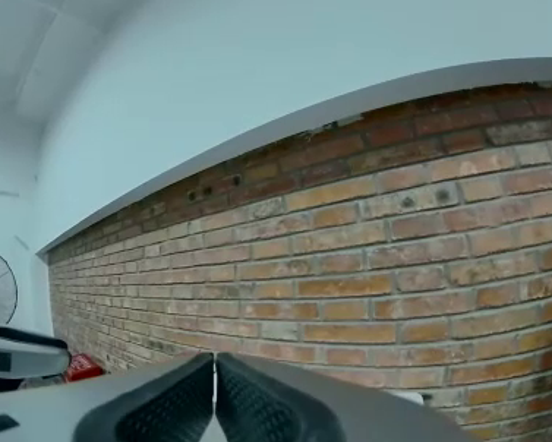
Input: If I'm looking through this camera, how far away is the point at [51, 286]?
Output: 1378mm
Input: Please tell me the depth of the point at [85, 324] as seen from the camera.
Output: 1009mm
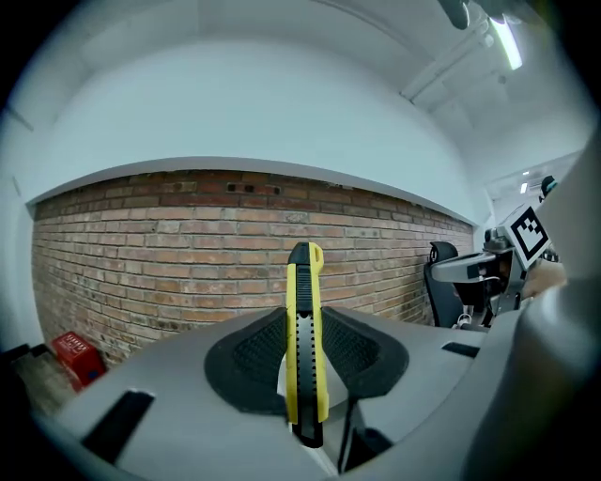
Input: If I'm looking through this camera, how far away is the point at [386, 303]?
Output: 689mm
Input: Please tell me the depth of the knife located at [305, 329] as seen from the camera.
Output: 100mm
